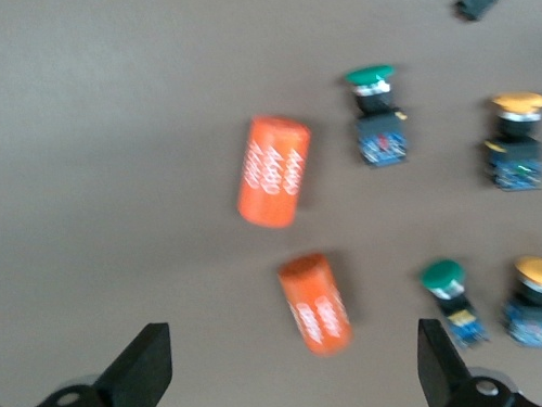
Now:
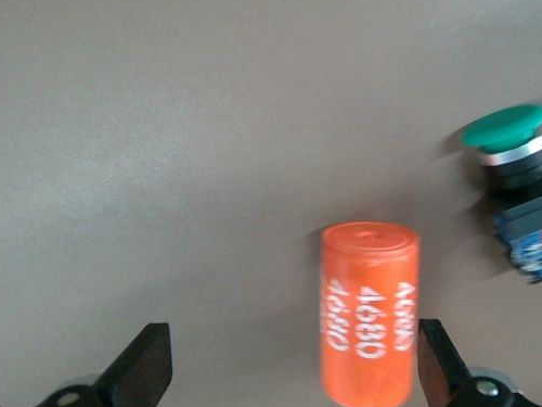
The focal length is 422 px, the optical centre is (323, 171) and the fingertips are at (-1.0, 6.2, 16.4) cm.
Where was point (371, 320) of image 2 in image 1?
[274, 171]
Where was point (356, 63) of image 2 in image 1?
[291, 19]
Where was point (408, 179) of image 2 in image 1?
[311, 97]
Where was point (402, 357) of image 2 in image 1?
[289, 197]
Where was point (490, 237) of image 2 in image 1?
[354, 142]
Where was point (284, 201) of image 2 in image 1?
[232, 97]
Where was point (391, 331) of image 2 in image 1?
[285, 180]
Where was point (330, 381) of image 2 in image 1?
[244, 207]
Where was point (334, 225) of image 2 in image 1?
[260, 115]
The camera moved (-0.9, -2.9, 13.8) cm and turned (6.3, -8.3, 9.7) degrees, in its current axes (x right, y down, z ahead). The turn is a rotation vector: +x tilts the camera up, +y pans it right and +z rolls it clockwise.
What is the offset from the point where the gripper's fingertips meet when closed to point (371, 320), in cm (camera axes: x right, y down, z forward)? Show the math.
Match in image 1: (274, 171)
Lens distortion: small
Corrected for the turn = (274, 171) rotated by (-6.3, 8.3, -9.7) degrees = (340, 220)
Parallax in y = 220 - 320 = -100 px
Pixels from centre = 220 - 171 = 49 px
Depth = (focal length * move down - pixels from centre * move ahead) / parallax = (422 * (-2.9) - 49 * 13.8) / (-100) = (-1223.8 - 676.2) / (-100) = -1900 / (-100) = 19.0 cm
Right of the camera = (x - centre x) * depth / focal length = (371 - 323) * 19.0 / 422 = 2.2 cm
Down from the camera = (y - centre y) * depth / focal length = (320 - 171) * 19.0 / 422 = 6.7 cm
Offset = (right, down, depth) - fingertips = (2.2, 6.7, 19.0) - (-1.0, 6.2, 16.4) = (3.2, 0.5, 2.6) cm
Between the fingers? no
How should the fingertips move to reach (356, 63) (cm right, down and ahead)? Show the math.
Match in image 1: (291, 19)
Lens distortion: small
Corrected for the turn = (291, 19) rotated by (-6.3, 8.3, -9.7) degrees = (332, 72)
Parallax in x = 332 - 356 = -24 px
Pixels from centre = 332 - 323 = 9 px
Depth = (focal length * move right - pixels from centre * move ahead) / parallax = (422 * (-0.9) - 9 * 13.8) / (-24) = (-379.8 - 124.2) / (-24) = -504 / (-24) = 21.0 cm
Right of the camera = (x - centre x) * depth / focal length = (356 - 323) * 21.0 / 422 = 1.6 cm
Down from the camera = (y - centre y) * depth / focal length = (63 - 171) * 21.0 / 422 = -5.4 cm
Offset = (right, down, depth) - fingertips = (1.6, -5.4, 21.0) - (-1.0, 6.2, 16.4) = (2.6, -11.6, 4.6) cm
Between the fingers? no
